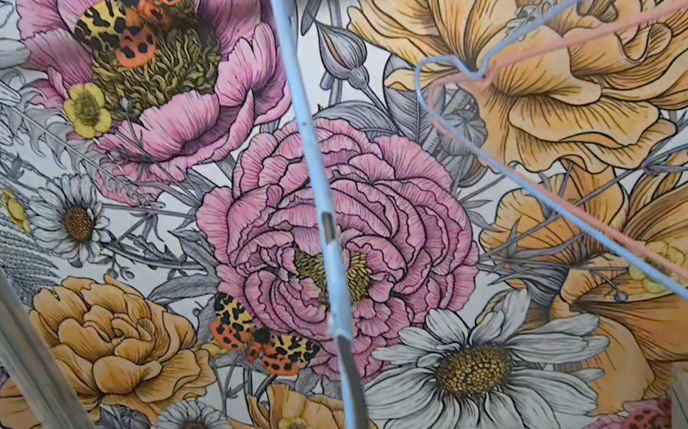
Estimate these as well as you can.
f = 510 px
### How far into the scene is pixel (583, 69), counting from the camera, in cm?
48.6 centimeters

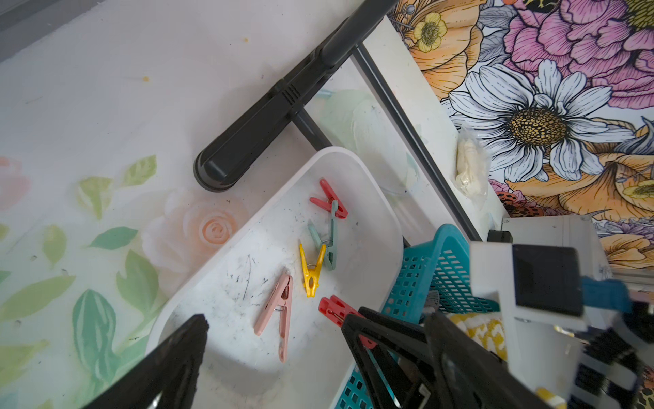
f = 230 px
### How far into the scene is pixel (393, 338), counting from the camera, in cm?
16.2 centimeters

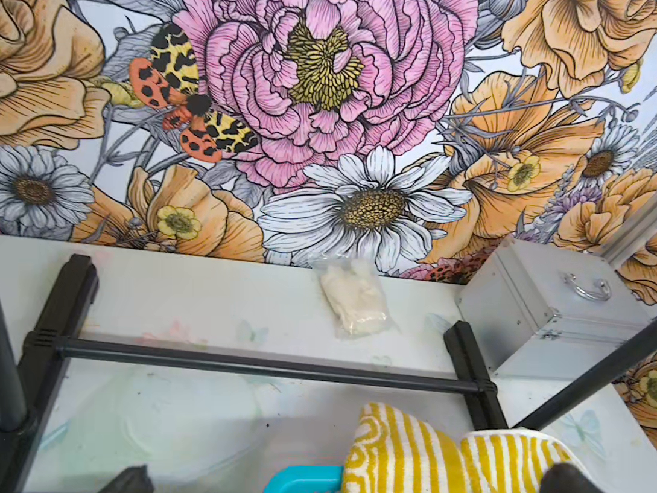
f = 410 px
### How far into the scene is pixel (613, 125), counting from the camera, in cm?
62.2 centimeters

